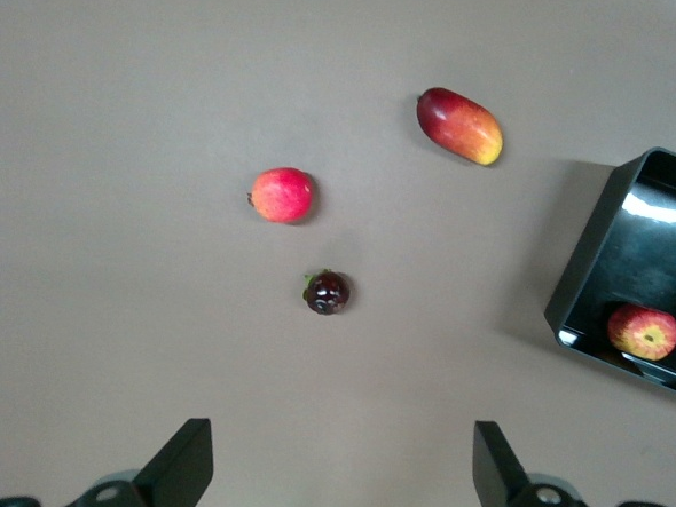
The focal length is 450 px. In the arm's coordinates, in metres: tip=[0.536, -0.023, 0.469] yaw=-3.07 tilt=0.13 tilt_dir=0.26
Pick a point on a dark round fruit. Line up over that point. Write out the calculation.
Dark round fruit: at (327, 293)
Spot straight below the gripper: (406, 282)
Gap right in the image ≈ -0.105 m
Gap up in the image ≈ -0.009 m
Image right, in the arm's axes = (cos(yaw), sin(yaw)) = (cos(-3.07), sin(-3.07)) = (-0.997, -0.072)
Image up, in the arm's axes = (-sin(yaw), cos(yaw)) = (0.072, -0.997)
Move = gap right × image right + gap up × image up = -0.105 × (-0.997, -0.072) + (-0.009) × (0.072, -0.997) = (0.104, 0.017) m
Goal = tip + move = (0.536, -0.023) + (0.104, 0.017) = (0.640, -0.006) m
Length of the move = √(0.104² + 0.017²) = 0.105 m
Already lined up (within 0.02 m)? 0.105 ≥ 0.02, so no
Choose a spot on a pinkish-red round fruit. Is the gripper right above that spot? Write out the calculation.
Pinkish-red round fruit: at (281, 196)
Spot straight below the gripper: (406, 282)
Gap right in the image ≈ -0.155 m
Gap up in the image ≈ 0.120 m
Image right, in the arm's axes = (cos(yaw), sin(yaw)) = (cos(-3.07), sin(-3.07)) = (-0.997, -0.072)
Image up, in the arm's axes = (-sin(yaw), cos(yaw)) = (0.072, -0.997)
Move = gap right × image right + gap up × image up = -0.155 × (-0.997, -0.072) + 0.120 × (0.072, -0.997) = (0.163, -0.108) m
Goal = tip + move = (0.536, -0.023) + (0.163, -0.108) = (0.699, -0.131) m
Length of the move = √(0.163² + (-0.108)²) = 0.196 m
Lined up (within 0.02 m)? 0.196 ≥ 0.02, so no
